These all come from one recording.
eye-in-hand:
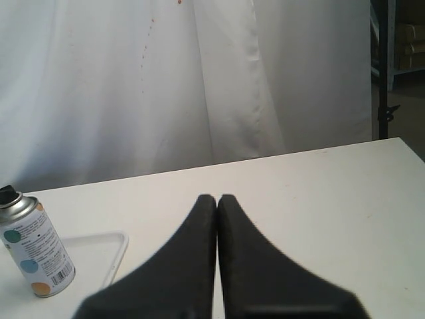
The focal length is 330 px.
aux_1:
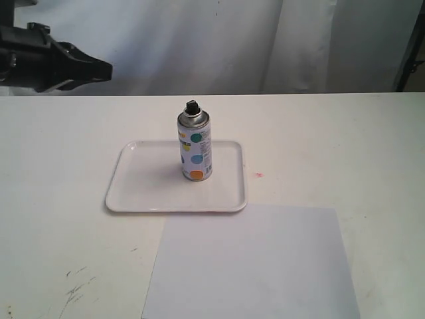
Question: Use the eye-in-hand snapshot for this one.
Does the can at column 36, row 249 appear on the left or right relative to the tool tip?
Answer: left

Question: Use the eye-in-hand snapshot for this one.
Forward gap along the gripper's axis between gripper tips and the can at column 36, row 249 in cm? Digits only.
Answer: 24.7

